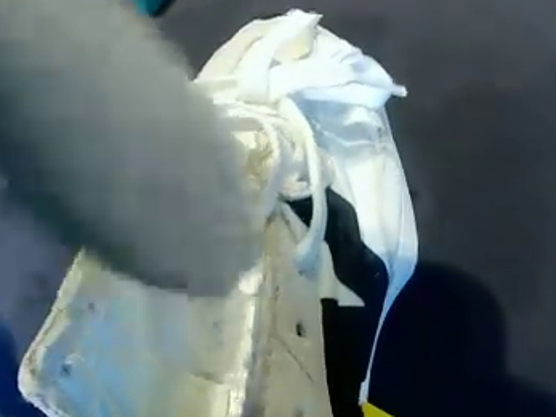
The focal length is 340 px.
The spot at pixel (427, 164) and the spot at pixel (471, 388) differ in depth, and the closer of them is the spot at pixel (471, 388).
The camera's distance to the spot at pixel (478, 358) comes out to 125 mm.
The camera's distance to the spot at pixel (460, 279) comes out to 140 mm.
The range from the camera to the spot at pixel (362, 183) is 124 mm.
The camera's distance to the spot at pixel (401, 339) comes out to 140 mm.
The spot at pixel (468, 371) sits 125 mm from the camera.
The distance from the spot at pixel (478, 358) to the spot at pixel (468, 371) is 8 mm.
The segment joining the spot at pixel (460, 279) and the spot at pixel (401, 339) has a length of 41 mm.
